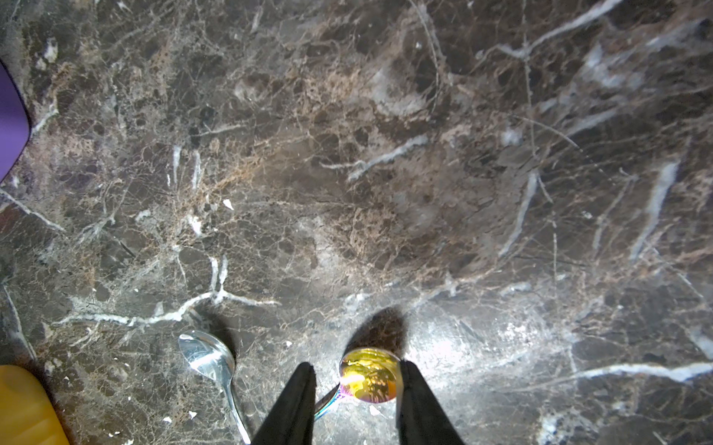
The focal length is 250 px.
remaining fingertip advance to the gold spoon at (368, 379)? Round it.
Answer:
about 3 centimetres
